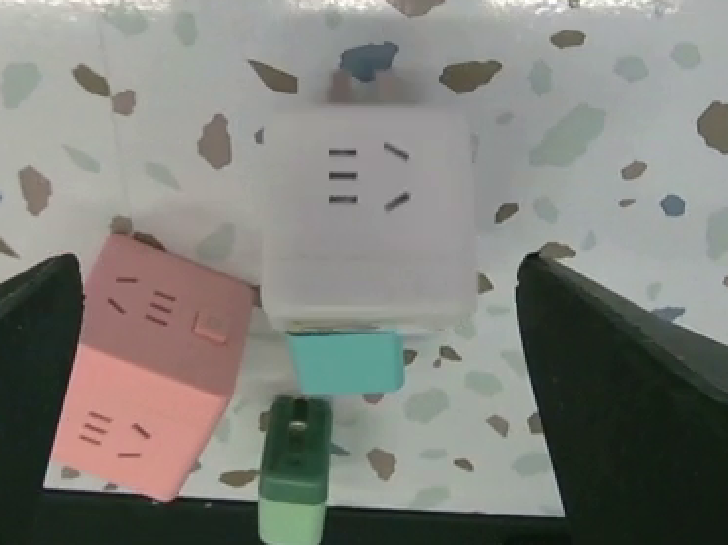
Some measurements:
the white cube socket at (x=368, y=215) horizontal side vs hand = right
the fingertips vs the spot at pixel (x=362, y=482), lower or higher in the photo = higher
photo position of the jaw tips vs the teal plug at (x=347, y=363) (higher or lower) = higher
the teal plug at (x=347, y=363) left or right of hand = right
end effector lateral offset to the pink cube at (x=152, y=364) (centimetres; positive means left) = 4.7
